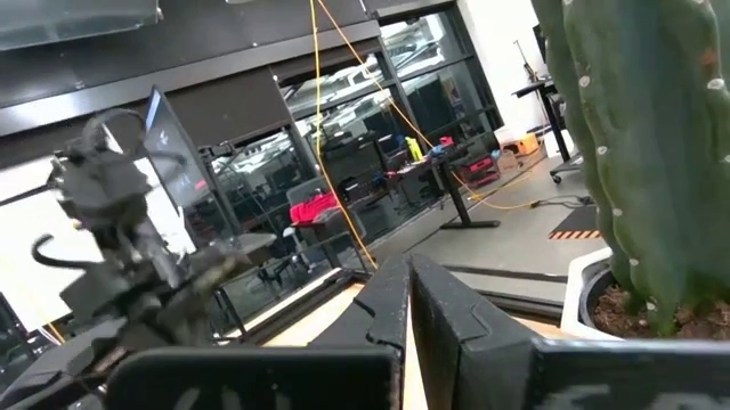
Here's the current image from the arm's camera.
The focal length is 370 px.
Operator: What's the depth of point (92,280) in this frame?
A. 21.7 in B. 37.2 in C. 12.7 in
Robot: C
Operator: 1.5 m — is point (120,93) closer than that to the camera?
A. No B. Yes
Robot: A
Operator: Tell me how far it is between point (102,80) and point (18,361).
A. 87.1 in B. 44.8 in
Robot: A
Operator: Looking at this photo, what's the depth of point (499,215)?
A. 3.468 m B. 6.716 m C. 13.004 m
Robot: A
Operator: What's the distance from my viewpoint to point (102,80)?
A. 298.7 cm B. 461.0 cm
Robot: A
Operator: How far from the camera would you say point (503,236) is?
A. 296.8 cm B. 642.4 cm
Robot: A
